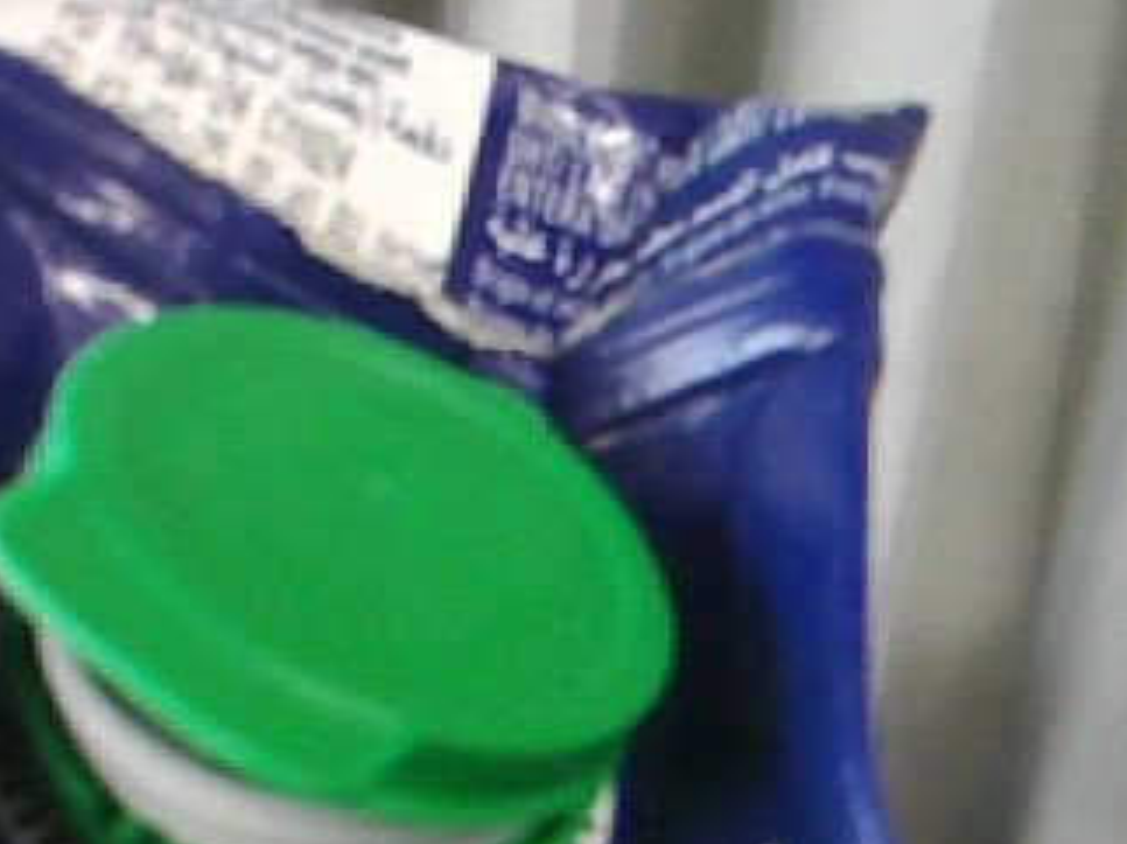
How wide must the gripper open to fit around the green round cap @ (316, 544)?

Side to side, the width of the green round cap @ (316, 544) is about 0.027 m.

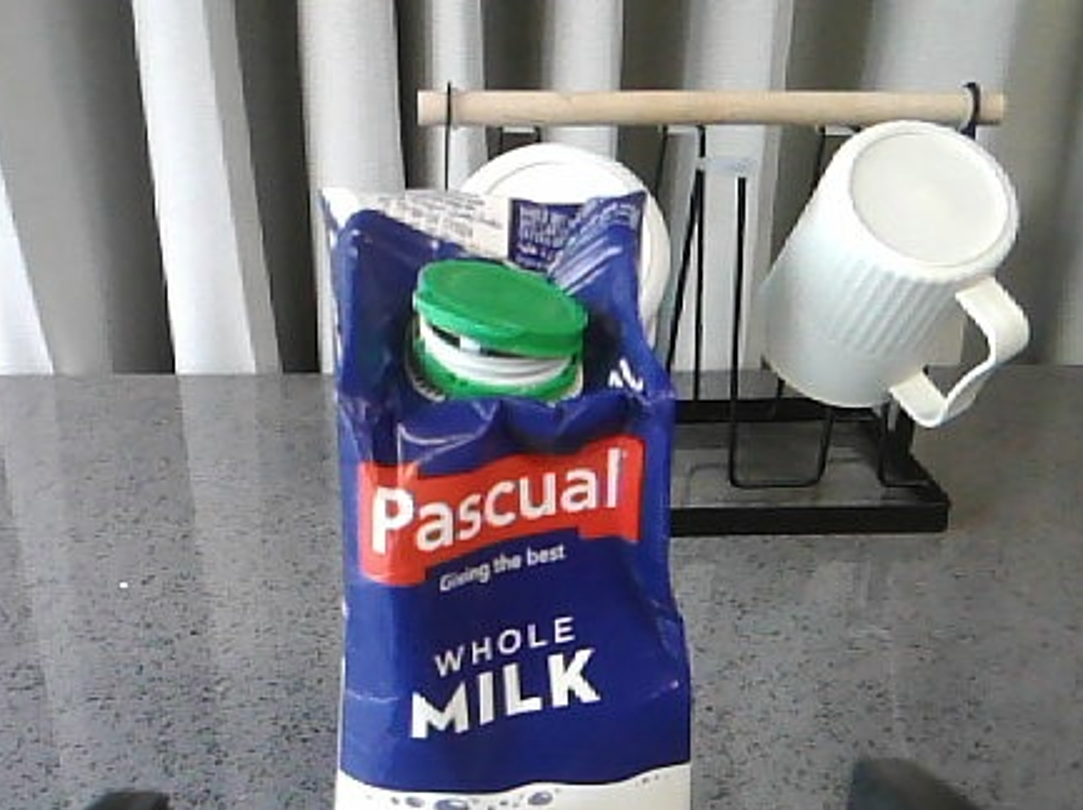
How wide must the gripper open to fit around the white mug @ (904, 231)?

Side to side, the width of the white mug @ (904, 231) is about 0.097 m.

